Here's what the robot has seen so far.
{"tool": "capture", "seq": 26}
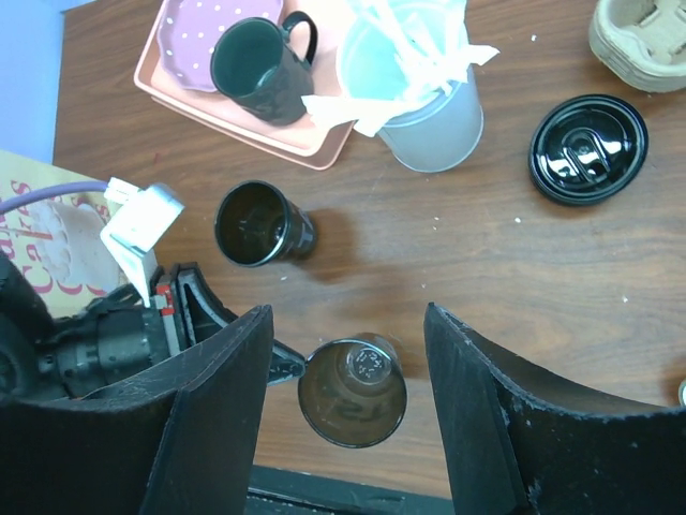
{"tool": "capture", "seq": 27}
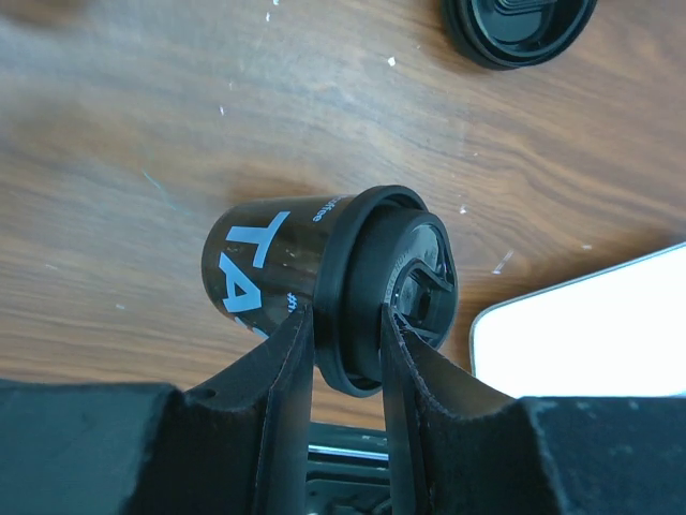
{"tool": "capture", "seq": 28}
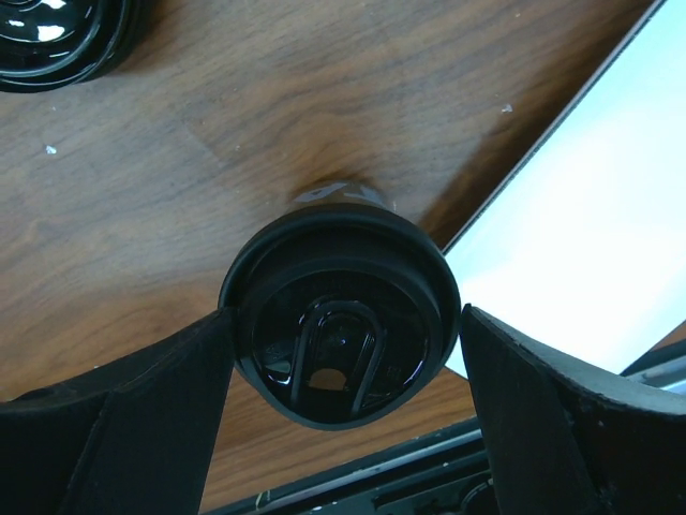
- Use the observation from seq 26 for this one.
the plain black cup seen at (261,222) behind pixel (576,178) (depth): 5 inches
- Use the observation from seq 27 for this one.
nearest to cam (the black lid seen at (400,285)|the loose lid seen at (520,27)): the black lid
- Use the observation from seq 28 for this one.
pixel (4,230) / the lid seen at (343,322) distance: 8 inches
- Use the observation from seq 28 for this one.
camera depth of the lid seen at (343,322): 6 inches
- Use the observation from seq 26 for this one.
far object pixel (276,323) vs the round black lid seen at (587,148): pixel (276,323)
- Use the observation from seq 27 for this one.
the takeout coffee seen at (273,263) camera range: 7 inches
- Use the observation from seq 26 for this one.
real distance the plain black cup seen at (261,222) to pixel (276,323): 5 inches
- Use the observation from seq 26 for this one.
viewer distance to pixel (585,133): 14 inches
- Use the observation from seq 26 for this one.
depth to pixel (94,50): 27 inches
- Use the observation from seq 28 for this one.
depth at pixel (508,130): 9 inches
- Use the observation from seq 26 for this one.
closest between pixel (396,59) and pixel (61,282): pixel (396,59)
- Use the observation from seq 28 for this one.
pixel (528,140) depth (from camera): 9 inches
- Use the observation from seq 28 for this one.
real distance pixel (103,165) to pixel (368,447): 10 inches
